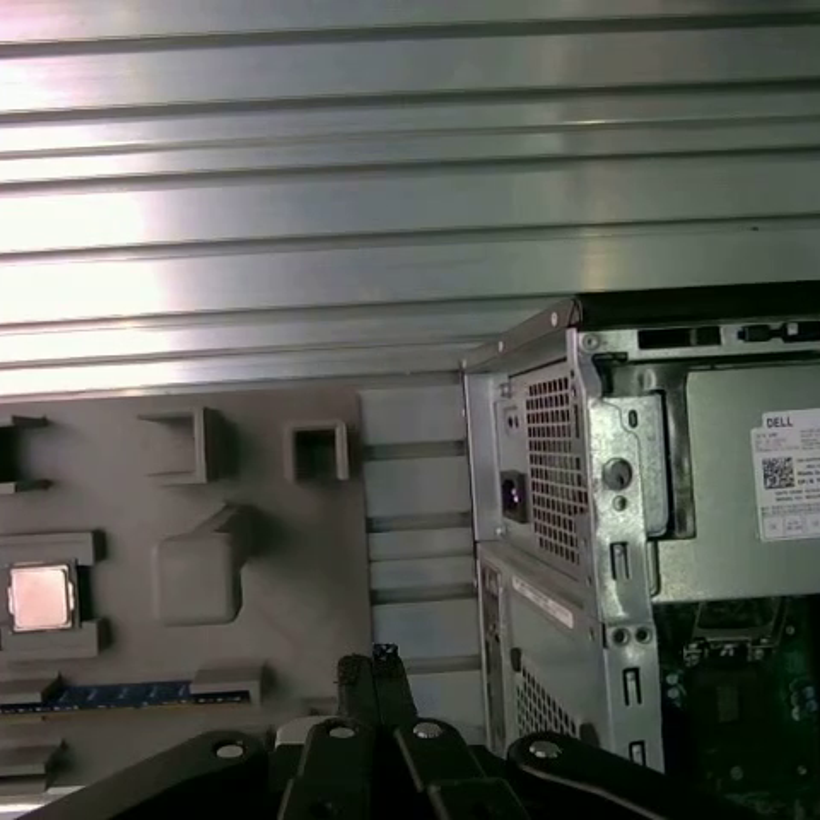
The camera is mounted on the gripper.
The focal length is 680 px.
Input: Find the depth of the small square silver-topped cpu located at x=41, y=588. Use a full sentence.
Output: In camera coordinates, the small square silver-topped cpu located at x=41, y=588 has a depth of 352 mm.
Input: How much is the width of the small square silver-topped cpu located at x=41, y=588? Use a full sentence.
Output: A gripper closing on the small square silver-topped cpu located at x=41, y=588 needs an opening of about 34 mm.
